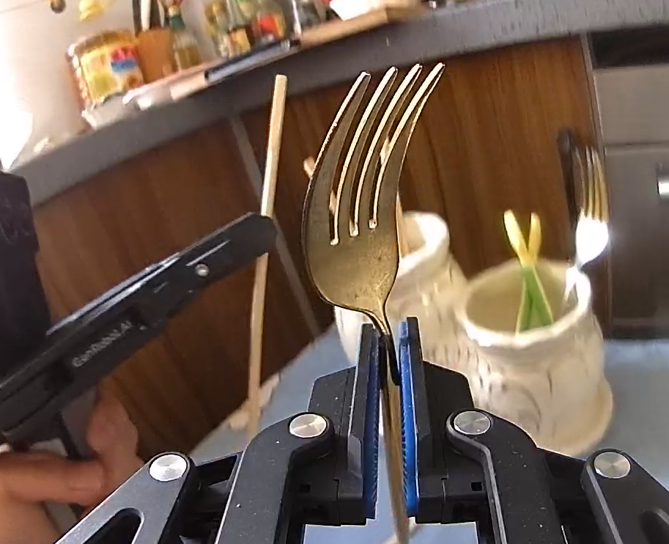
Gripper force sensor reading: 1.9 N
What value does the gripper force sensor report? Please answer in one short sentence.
The gripper force sensor reports 1.9 N.

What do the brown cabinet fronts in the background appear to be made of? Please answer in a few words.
Wood or wood-effect panelling

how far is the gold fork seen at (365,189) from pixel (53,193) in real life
around 17.1 in

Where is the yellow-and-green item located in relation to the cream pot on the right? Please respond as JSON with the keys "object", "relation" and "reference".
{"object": "yellow-and-green item", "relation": "in", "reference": "cream pot on the right"}

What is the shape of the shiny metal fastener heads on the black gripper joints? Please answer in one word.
Round

